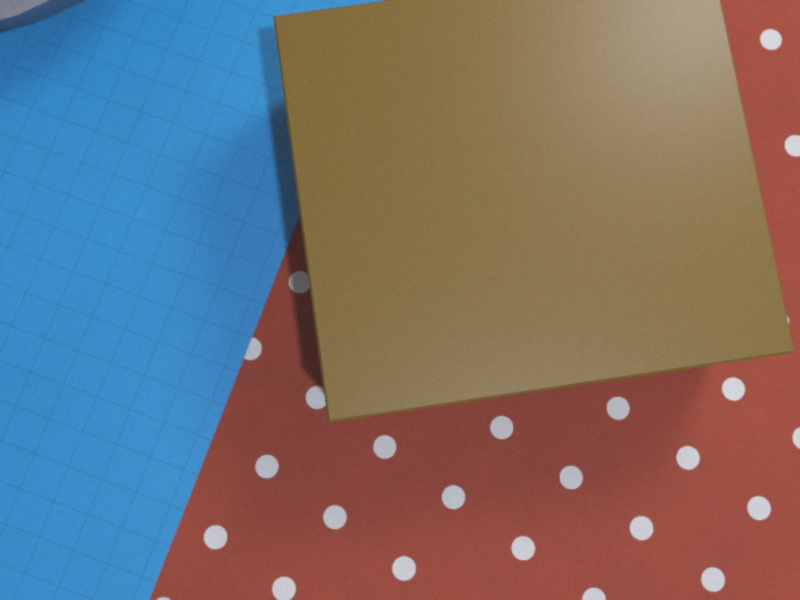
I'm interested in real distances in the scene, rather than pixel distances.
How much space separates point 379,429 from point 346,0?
0.619 ft

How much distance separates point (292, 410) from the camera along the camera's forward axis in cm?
31.9

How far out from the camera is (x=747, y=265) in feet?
0.845

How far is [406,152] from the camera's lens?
10.32 inches

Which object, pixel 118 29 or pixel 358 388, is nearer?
pixel 358 388

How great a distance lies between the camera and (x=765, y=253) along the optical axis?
0.258m

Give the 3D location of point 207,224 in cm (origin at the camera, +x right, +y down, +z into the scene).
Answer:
(-8.2, -3.2, 32.8)

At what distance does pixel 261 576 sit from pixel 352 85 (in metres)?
0.196

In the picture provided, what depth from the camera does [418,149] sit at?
0.262 meters

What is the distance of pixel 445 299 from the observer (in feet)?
0.840

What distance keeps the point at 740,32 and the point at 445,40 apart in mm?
156

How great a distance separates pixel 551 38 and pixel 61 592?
285 millimetres

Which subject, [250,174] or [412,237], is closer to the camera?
[412,237]

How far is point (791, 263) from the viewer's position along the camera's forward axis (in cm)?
32.7

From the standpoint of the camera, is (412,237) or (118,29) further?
(118,29)

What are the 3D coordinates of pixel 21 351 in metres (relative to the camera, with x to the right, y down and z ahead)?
(-0.159, 0.022, 0.321)

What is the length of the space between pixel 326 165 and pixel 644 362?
0.125 metres

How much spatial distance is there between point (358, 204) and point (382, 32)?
62mm

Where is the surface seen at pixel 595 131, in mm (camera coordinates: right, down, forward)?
(67, -58, 263)

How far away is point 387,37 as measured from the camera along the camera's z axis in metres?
0.267

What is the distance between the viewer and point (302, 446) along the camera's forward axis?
317 millimetres
